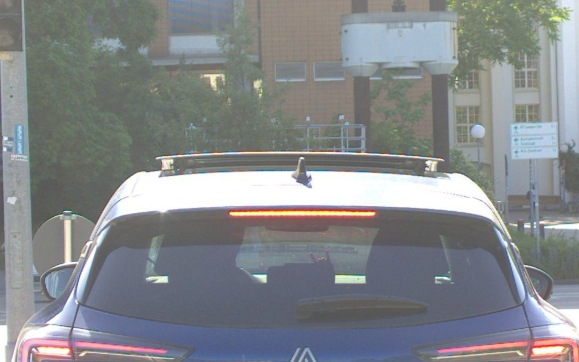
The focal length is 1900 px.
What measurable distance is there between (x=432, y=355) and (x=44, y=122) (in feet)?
162

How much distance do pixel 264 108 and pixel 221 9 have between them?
39.2 m

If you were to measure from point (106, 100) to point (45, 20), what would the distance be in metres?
10.4

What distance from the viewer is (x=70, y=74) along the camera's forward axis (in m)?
53.0

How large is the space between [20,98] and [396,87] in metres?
16.8

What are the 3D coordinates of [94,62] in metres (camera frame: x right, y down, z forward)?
(-5.49, -3.32, 53.81)

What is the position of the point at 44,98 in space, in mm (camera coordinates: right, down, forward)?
(-6774, -2251, 52846)

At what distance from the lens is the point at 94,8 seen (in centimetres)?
5419

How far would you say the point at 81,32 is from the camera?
54286mm

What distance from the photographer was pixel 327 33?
79599 millimetres

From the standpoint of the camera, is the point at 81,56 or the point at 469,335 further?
the point at 81,56

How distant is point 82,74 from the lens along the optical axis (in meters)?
53.0

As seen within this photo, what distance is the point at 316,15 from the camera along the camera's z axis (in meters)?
79.6

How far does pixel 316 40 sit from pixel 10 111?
19591mm

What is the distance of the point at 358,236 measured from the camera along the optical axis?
17.1 feet

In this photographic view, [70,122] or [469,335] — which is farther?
[70,122]

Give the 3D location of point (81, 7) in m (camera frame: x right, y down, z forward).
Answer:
(-5.84, -4.85, 53.85)

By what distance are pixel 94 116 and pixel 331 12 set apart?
27067 millimetres

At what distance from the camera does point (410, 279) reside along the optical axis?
5.10 metres

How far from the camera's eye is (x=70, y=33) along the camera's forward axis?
5401cm
